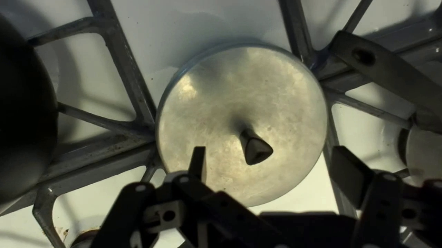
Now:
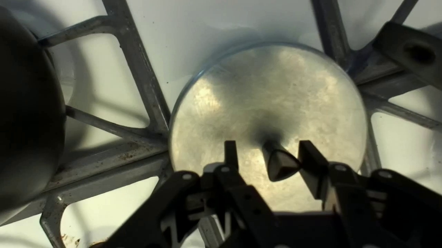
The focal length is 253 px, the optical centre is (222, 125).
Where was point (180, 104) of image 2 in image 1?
[165, 100]
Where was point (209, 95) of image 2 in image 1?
[192, 91]
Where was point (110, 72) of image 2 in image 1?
[96, 69]
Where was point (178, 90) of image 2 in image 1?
[162, 86]
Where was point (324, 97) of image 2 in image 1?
[292, 91]
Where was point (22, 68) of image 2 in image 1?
[19, 68]
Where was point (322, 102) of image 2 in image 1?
[290, 96]
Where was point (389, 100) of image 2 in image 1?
[346, 92]
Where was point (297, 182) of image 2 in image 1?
[270, 165]
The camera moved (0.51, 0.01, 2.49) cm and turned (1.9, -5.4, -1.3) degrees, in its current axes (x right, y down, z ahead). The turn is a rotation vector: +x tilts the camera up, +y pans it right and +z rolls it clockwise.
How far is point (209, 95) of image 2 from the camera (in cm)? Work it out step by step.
Match in image 1: (192, 91)
Lens distortion: small
Without the rotation = (192, 91) rotated by (-1.9, 5.4, 1.3) degrees = (217, 99)
Shift in x = 217 − 209 = 8 px, too small to triangulate
Depth ≈ 17.9 cm
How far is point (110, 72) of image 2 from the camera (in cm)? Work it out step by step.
Match in image 1: (96, 69)
Lens distortion: small
Without the rotation = (96, 69) rotated by (-1.9, 5.4, 1.3) degrees = (126, 77)
Shift in x = 126 − 110 = 16 px
Pixels from centre = 126 − 222 = -96 px
Depth = (focal length × move right − pixels from centre × move ahead) / shift = (253 × 0.51 − (-96) × 2.49) / 16 = (129.03 − (-239.04)) / 16 = 368.07 / 16 = 23.0 cm
